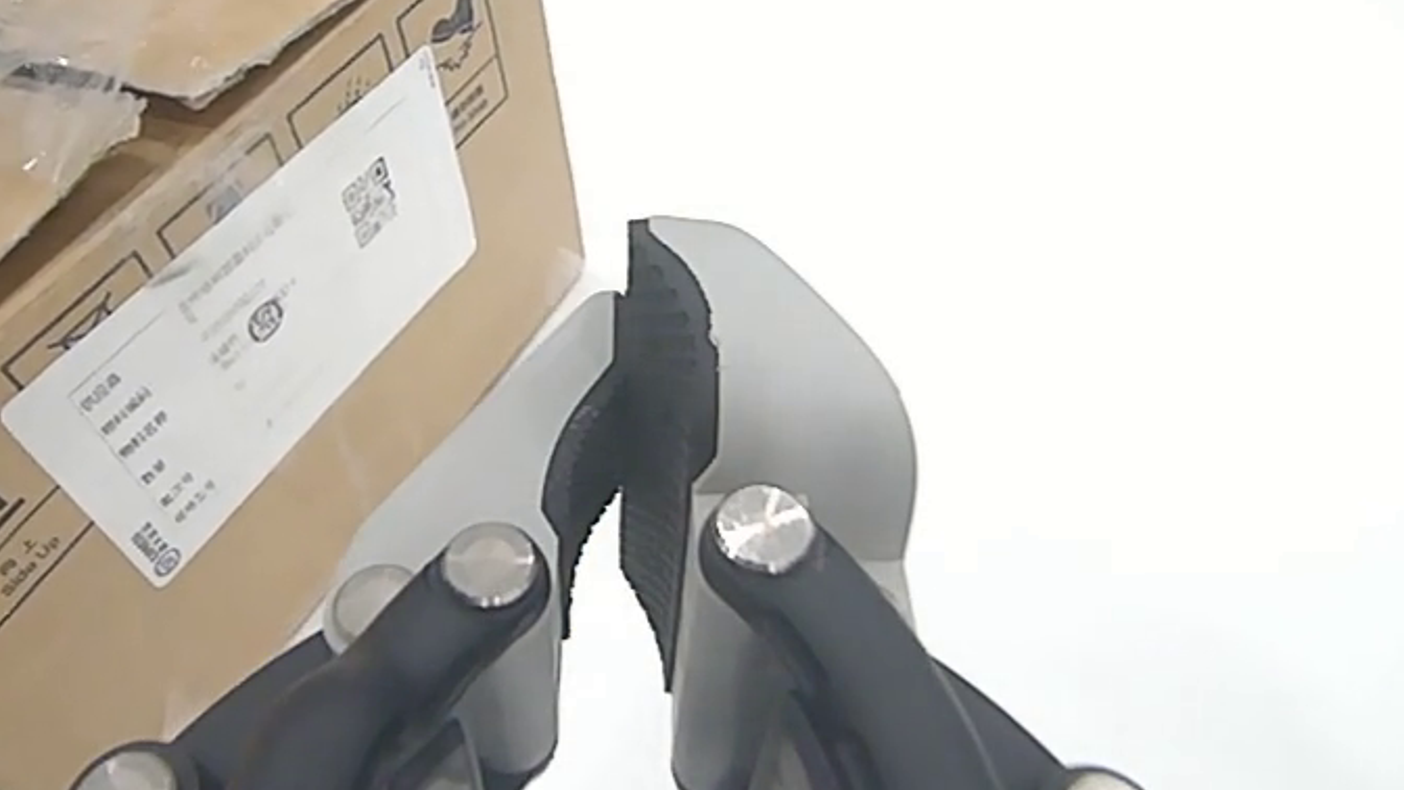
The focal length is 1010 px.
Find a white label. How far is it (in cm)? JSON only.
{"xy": [170, 410], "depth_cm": 22.3}
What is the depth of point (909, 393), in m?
0.346
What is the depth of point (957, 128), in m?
0.423
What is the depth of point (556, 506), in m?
0.101
